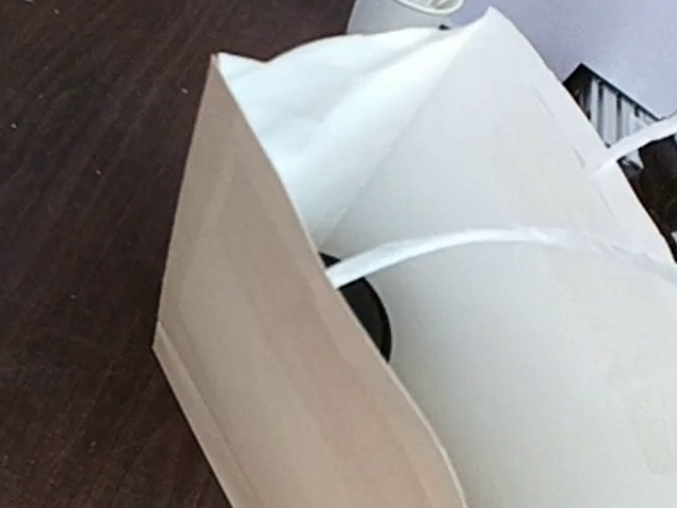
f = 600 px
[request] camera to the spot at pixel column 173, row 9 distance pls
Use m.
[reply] Approximately 0.515 meters.
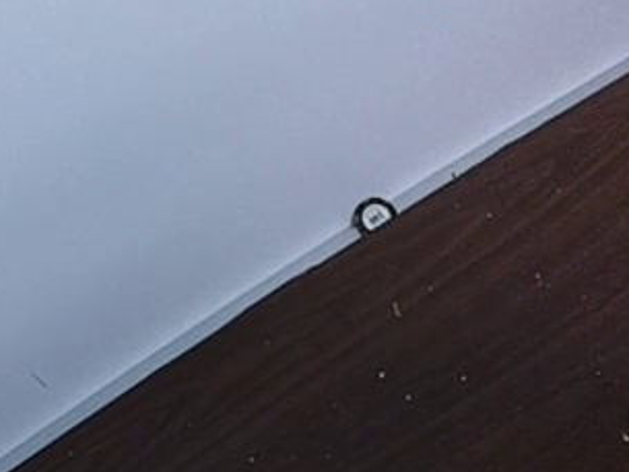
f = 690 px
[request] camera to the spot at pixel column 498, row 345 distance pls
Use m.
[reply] Approximately 0.480 meters.
